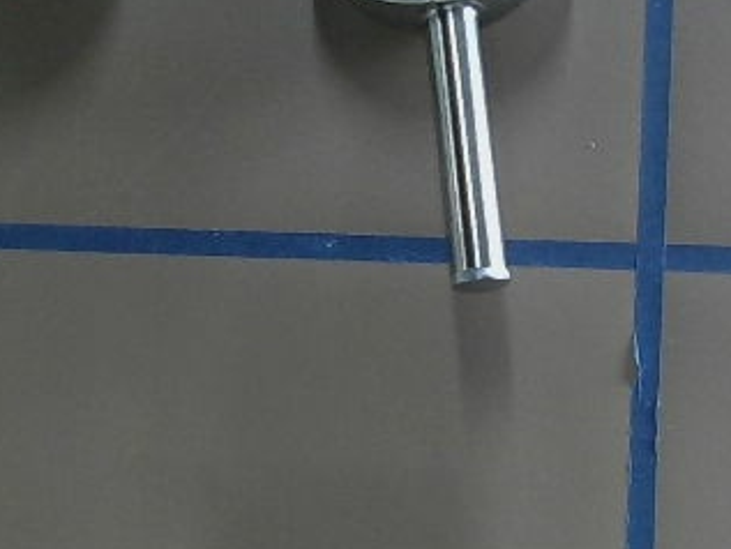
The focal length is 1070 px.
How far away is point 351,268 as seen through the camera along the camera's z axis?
0.399 m

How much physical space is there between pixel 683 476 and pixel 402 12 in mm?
189

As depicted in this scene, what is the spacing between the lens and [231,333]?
1.328 ft

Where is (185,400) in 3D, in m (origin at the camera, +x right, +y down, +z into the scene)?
(-0.066, 0.047, 0.405)

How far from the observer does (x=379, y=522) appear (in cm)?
38.6

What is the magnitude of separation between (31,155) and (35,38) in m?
0.046

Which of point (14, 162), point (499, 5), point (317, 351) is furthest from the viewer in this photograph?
point (14, 162)

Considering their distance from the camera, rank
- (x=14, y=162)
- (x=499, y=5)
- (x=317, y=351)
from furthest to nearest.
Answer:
(x=14, y=162)
(x=317, y=351)
(x=499, y=5)

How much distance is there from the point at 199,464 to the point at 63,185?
118 mm

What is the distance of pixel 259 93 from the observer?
41.4cm

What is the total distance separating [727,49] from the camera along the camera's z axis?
1.257 ft

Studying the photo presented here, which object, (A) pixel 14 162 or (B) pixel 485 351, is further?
(A) pixel 14 162

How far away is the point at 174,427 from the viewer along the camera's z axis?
0.404 meters

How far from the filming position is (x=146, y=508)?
1.321ft

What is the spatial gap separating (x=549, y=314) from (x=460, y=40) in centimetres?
10.3

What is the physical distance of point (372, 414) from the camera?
0.392 m

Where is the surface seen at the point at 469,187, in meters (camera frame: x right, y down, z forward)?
(0.033, -0.028, 0.341)

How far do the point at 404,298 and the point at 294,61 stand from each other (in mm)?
100

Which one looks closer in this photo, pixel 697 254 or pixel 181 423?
pixel 697 254

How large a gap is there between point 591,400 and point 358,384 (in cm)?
8.5

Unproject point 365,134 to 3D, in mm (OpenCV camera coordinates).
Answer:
(0, -52, 404)

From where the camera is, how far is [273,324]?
40.2 centimetres

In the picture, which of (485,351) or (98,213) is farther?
(98,213)
